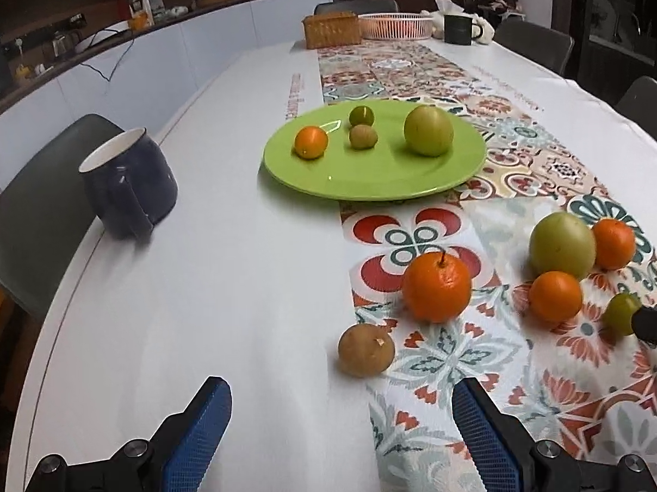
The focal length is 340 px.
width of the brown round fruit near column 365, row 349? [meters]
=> Something like 0.028 m.
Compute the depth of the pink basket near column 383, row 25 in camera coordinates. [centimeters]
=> Around 75.0 cm.
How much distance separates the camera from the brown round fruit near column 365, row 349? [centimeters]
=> Somewhere near 15.9 cm.
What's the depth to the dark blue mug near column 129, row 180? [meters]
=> 0.238 m or so.
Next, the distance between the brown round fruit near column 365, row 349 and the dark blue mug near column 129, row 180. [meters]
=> approx 0.247 m
